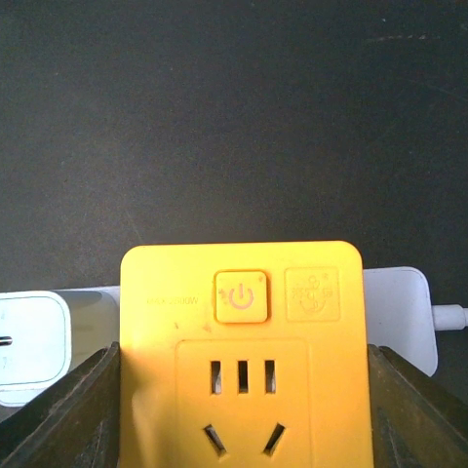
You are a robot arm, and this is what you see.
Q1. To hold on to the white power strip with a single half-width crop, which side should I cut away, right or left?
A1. Left.

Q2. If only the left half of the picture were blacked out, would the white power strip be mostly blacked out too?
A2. No.

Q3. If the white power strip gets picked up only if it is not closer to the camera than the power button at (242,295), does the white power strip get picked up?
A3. Yes.

